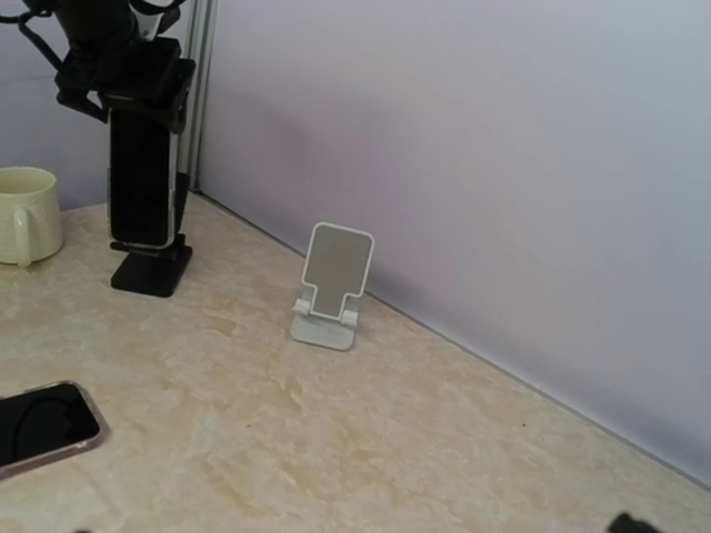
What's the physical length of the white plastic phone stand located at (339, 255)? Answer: I'd guess 4.9 inches.
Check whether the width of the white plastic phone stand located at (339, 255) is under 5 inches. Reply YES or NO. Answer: YES
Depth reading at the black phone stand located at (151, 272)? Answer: Estimated at 24.6 inches.
